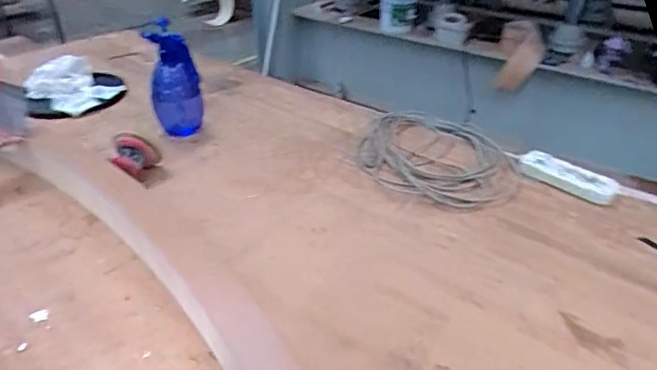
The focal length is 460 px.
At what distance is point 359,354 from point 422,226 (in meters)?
0.335

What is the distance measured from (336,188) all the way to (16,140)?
0.713 meters

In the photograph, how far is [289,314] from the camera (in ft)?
2.432

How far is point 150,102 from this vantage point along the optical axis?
4.193 ft

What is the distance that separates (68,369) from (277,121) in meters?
0.798

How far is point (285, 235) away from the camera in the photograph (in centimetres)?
91.5

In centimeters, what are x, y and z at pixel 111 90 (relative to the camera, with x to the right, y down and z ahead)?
(-65.7, -28.5, 139.2)

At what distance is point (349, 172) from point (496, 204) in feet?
1.086

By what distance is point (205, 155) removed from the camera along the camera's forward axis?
3.654 ft

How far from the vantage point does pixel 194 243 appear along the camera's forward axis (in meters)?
0.883

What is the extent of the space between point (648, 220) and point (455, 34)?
1.812 m

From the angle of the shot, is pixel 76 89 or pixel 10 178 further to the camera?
pixel 76 89

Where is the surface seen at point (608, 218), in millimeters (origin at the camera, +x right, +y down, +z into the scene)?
(577, 68, 948)

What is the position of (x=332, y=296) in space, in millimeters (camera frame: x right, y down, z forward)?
(6, 187, 775)

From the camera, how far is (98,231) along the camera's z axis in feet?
3.007

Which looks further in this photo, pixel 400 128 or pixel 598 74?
pixel 598 74

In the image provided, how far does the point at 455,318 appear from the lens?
2.373ft

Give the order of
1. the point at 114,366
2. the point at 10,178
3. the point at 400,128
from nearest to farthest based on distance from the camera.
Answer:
the point at 114,366 < the point at 10,178 < the point at 400,128

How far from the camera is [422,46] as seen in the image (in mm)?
2506

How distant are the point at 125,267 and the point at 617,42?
226.4 cm

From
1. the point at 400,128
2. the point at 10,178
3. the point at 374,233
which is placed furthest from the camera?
the point at 400,128

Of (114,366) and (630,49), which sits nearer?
(114,366)

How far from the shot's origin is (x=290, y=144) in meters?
1.196
